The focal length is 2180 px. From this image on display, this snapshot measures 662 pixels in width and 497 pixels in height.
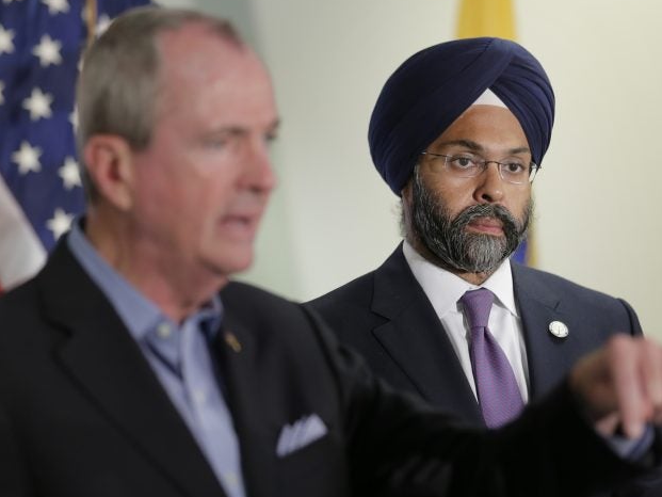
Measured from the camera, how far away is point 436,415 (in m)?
2.61

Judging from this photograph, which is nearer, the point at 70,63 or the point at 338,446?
the point at 338,446

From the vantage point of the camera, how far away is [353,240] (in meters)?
7.37

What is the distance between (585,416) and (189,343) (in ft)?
1.40

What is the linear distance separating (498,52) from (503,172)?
247mm

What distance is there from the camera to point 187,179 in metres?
2.17

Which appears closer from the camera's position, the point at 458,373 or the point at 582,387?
the point at 582,387

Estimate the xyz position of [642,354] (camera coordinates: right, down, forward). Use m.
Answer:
(0.29, 0.10, 2.06)

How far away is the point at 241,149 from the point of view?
220 cm

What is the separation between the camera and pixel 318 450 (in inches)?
95.5

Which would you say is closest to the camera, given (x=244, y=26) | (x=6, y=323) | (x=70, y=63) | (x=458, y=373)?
(x=6, y=323)

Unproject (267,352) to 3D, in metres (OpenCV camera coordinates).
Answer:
(-0.07, 0.12, 2.52)

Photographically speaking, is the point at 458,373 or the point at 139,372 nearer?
the point at 139,372

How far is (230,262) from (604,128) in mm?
4937

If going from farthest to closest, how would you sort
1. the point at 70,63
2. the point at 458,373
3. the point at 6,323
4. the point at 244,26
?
the point at 244,26 → the point at 70,63 → the point at 458,373 → the point at 6,323

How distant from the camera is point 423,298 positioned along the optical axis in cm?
409

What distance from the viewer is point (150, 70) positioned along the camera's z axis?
7.14 feet

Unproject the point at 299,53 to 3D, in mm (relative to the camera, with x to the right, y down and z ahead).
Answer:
(-107, -653, 7305)

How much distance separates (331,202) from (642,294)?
1.09 m

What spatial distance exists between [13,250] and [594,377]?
3316mm

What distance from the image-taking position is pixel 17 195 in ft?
17.6

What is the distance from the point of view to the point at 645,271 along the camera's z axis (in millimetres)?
7009
